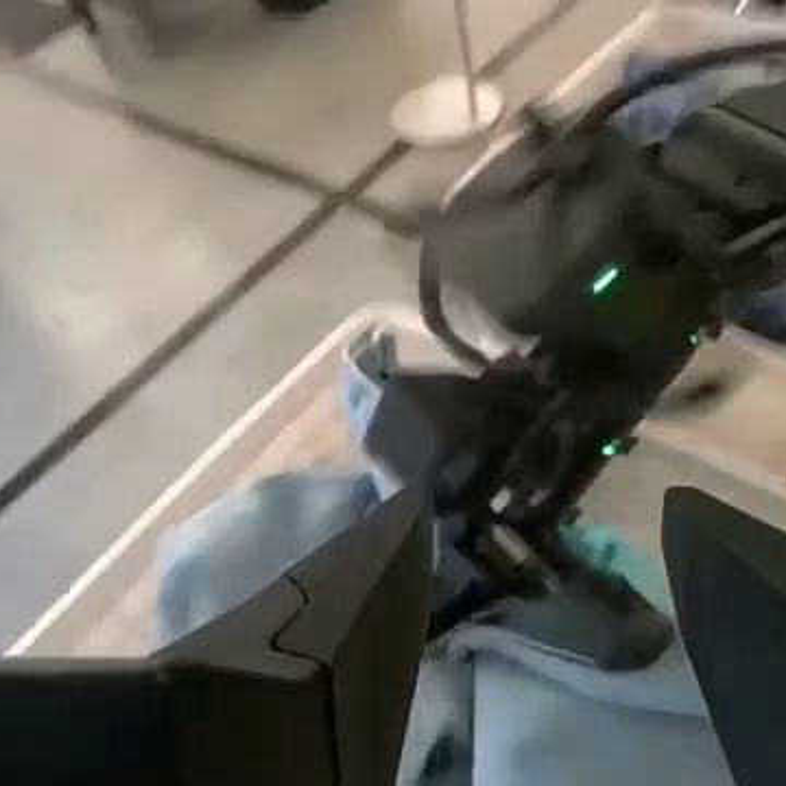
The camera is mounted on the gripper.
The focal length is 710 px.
shift to point the gripper at the cloth at x=573, y=723 (centimetres): 2.2 right; 17.3 down
forward fingertip travel left to the cloth at x=573, y=723 (centimetres): 13.4
